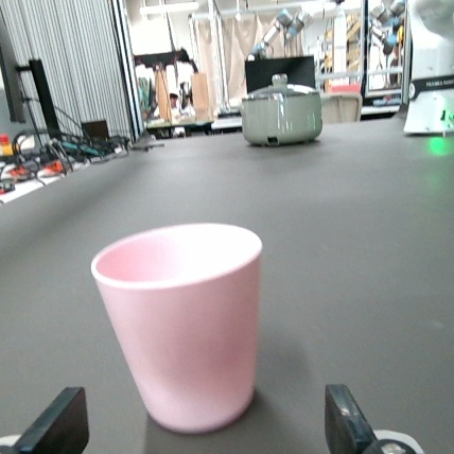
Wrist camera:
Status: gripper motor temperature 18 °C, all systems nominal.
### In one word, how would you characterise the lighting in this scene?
Bright

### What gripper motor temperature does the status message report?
18 °C

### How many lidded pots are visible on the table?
There is one lidded pot on the table.

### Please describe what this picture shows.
A pink cup stands on a dark grey table between two black gripper fingers, with a lidded pot, cables and robotic equipment in the background.

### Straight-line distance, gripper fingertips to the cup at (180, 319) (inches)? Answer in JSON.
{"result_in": 1.6}

